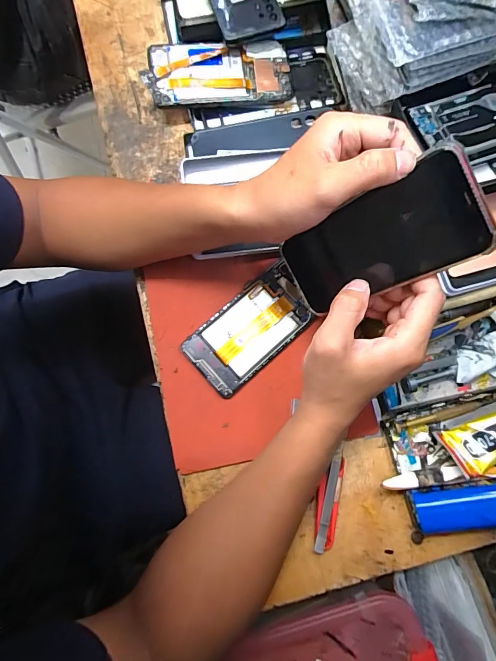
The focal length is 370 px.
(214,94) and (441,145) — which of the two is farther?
(214,94)

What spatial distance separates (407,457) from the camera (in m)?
0.36

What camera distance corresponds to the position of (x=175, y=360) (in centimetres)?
37.3

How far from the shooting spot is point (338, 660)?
0.36 meters

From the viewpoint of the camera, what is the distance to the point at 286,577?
343 mm

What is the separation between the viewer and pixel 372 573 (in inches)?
13.47

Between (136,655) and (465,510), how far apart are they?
282mm

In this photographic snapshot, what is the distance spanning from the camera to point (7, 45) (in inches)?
22.92

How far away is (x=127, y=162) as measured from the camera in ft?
1.38

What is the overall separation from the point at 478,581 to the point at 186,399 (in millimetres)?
389

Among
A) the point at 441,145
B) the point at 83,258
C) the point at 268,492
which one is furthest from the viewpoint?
the point at 83,258

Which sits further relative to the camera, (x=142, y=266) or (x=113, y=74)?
(x=113, y=74)

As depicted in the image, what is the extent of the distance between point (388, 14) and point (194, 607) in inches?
19.42

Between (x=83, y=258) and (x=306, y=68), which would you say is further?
(x=306, y=68)

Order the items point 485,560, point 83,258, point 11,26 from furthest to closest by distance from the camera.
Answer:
point 11,26, point 485,560, point 83,258

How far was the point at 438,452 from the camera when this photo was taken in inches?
14.16

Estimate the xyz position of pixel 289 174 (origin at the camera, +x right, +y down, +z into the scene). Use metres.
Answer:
(0.029, -0.108, 0.254)

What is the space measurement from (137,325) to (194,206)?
0.30 meters

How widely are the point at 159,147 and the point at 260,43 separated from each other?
0.16m

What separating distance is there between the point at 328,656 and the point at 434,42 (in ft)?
1.85

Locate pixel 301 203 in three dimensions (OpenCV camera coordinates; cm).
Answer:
(3.6, -8.6, 24.6)

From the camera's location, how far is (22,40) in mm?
584

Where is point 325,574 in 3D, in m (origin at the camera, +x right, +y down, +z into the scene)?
(0.073, 0.229, 0.343)
